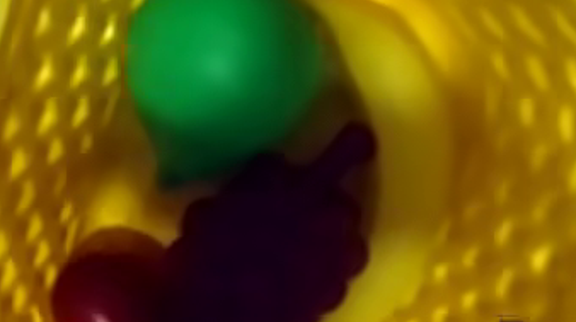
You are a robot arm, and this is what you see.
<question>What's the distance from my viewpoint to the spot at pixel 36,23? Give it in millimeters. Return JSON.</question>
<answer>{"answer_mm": 151}</answer>
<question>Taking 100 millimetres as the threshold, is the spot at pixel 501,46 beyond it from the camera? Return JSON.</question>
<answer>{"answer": true}</answer>
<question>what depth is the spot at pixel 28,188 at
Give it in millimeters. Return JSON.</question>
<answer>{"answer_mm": 183}</answer>
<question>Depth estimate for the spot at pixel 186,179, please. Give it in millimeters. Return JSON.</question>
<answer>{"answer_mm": 228}</answer>
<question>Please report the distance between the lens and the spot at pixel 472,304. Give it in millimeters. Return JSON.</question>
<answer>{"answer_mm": 227}</answer>
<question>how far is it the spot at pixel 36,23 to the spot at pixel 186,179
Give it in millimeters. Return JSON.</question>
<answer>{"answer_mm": 91}</answer>
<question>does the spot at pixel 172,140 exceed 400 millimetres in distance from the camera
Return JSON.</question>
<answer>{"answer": false}</answer>
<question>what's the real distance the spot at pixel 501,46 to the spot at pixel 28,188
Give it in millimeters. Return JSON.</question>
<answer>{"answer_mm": 154}</answer>
